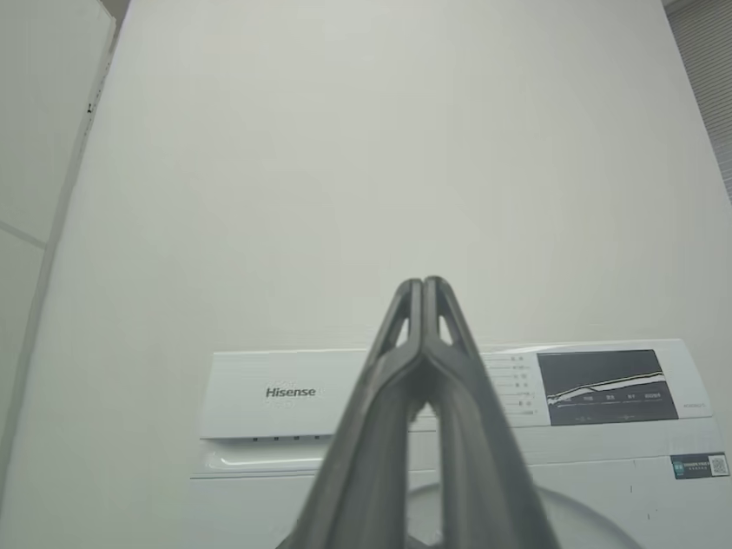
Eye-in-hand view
The camera's distance to the control panel near [609, 386] comes out to 49.4 cm.
The distance from the control panel near [609, 386] to pixel [67, 393] is 117.6 cm.
Depth-wise, pixel [67, 393] exceeds pixel [722, 316] by 27.9 cm.
